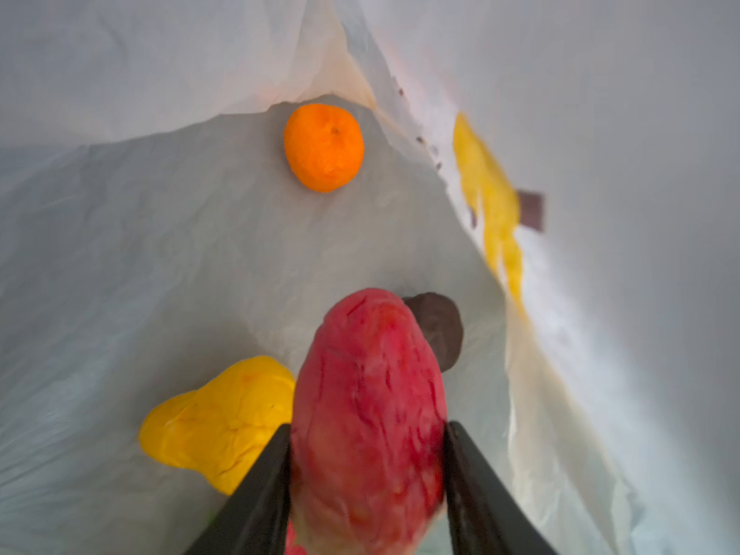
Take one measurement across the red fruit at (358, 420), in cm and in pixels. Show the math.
True span ≈ 4.1 cm
Edge pixels: (292, 417), (444, 425)
Span in the image = √((444 - 292)² + (425 - 417)²) = 152 px
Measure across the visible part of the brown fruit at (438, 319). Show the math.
True span ≈ 5.1 cm
Edge pixels: (424, 293), (459, 357)
Span in the image = √((459 - 424)² + (357 - 293)²) = 73 px
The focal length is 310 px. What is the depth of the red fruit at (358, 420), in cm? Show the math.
Distance from the camera = focal length · true span / span in the image = 310 · 4.1 / 152 = 8.4 cm
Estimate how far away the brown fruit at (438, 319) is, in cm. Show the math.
Distance from the camera = focal length · true span / span in the image = 310 · 5.1 / 73 = 21.7 cm
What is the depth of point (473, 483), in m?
0.070
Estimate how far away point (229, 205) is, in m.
0.213
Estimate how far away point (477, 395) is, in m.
0.276
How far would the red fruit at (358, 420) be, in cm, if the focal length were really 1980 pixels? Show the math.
Distance from the camera = focal length · true span / span in the image = 1980 · 4.1 / 152 = 53.4 cm
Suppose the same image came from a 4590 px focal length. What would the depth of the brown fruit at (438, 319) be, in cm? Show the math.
Distance from the camera = focal length · true span / span in the image = 4590 · 5.1 / 73 = 320.7 cm
